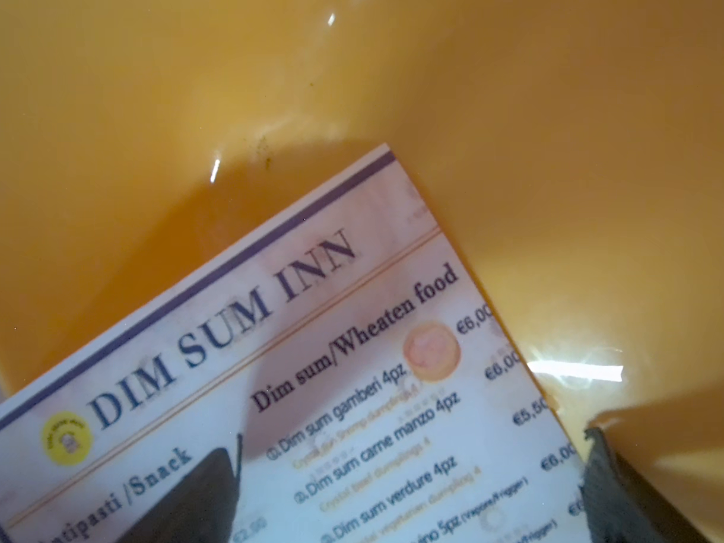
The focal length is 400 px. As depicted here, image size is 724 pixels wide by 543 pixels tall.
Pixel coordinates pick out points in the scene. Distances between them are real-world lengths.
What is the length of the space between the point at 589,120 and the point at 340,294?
6.7 cm

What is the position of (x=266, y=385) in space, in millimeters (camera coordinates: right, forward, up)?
(-23, 107, -26)

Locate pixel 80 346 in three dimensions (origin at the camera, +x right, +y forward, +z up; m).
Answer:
(-0.078, 0.124, -0.019)

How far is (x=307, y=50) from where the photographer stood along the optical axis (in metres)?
0.100

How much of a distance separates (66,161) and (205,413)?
68 millimetres

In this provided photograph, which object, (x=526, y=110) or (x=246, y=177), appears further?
(x=246, y=177)

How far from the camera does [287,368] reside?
106 mm

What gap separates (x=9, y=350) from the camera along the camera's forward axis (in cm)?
11.7

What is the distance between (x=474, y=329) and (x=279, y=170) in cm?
7.3

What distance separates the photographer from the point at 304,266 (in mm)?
104

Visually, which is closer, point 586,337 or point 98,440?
point 586,337

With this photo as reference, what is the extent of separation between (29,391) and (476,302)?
0.117 metres

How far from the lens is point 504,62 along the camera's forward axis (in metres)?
0.077

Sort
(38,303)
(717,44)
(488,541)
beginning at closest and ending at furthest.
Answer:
(717,44)
(488,541)
(38,303)

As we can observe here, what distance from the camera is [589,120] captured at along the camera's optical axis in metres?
0.071

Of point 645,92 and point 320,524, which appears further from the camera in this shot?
point 320,524

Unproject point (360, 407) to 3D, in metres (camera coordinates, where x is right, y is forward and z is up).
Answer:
(0.000, 0.103, -0.031)

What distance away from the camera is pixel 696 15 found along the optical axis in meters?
0.056

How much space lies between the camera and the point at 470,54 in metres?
0.081

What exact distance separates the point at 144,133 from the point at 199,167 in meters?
0.019

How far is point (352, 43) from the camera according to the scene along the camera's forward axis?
95 mm

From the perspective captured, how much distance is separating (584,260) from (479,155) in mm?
31

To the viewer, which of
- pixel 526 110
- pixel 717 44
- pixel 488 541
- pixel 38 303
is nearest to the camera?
pixel 717 44
